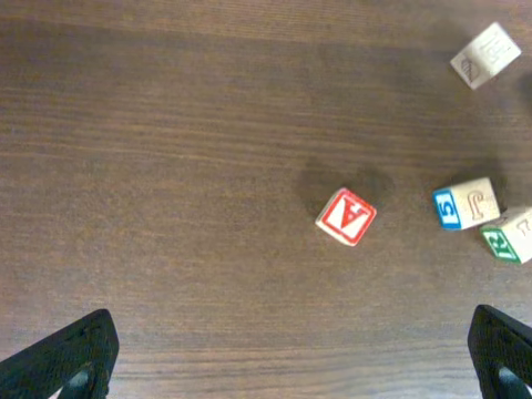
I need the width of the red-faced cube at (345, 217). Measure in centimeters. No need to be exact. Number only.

3

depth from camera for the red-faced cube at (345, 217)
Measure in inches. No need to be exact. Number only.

10

